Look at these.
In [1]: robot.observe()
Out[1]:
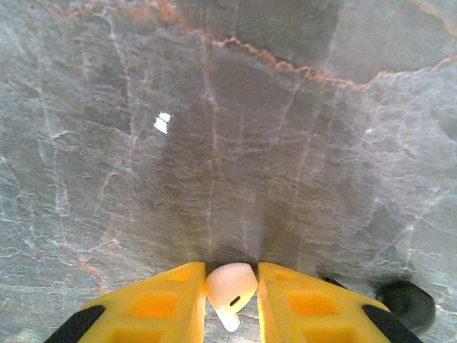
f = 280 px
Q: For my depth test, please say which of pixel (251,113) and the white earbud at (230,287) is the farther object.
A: The white earbud at (230,287).
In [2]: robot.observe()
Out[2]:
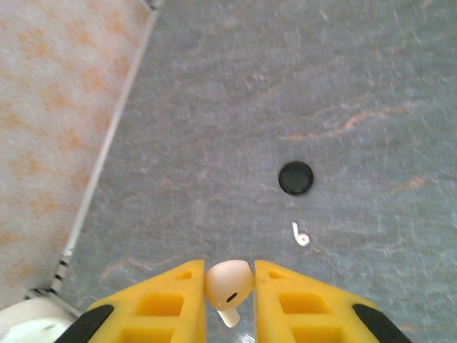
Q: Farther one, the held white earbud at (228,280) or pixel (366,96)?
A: Pixel (366,96).
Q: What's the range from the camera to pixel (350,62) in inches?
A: Roughly 16.3 inches.
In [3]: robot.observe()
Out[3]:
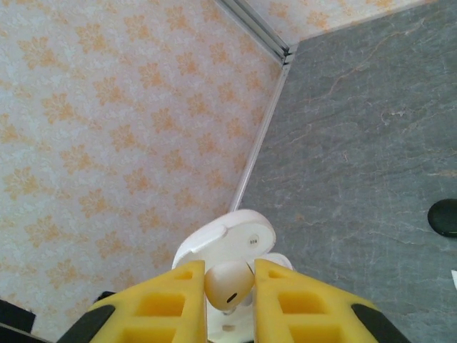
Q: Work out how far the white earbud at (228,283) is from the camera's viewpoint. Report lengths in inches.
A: Roughly 3.4 inches.
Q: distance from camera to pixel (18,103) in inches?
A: Roughly 18.1 inches.
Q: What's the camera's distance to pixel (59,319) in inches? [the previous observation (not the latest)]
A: Roughly 4.3 inches.
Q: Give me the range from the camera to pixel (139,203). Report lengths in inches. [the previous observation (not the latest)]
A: Roughly 20.3 inches.
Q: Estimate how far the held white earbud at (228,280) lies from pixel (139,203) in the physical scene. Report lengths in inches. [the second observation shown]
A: Roughly 18.1 inches.
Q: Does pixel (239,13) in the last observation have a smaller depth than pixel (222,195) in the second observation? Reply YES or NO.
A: NO.
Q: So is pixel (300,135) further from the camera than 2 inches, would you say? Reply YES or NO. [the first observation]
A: YES.
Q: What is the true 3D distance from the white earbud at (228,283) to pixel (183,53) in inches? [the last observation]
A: Roughly 24.5 inches.
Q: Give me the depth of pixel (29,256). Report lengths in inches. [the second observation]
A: Roughly 22.5 inches.
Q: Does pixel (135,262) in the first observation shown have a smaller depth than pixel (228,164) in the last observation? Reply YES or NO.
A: YES.
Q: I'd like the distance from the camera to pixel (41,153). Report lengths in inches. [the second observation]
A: Roughly 21.7 inches.
